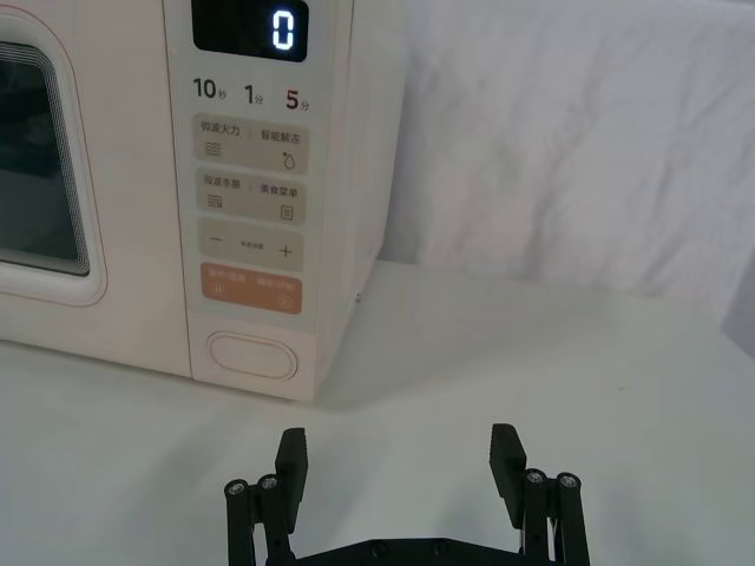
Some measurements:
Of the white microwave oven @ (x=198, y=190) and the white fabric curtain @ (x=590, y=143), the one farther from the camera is the white fabric curtain.
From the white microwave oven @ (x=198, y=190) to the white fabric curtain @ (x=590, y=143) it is 0.465 metres.
